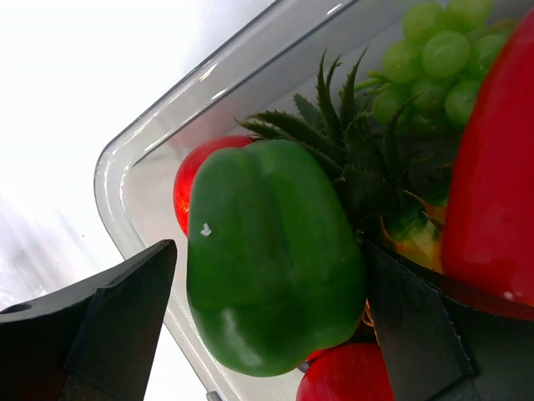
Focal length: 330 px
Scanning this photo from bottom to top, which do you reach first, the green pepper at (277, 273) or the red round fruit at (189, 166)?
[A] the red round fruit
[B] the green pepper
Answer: [B]
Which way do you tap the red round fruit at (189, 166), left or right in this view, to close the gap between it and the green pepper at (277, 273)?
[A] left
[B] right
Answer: [B]
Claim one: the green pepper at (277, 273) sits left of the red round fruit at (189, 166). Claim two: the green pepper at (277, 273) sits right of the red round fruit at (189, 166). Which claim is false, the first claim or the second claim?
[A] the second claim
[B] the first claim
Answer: [B]
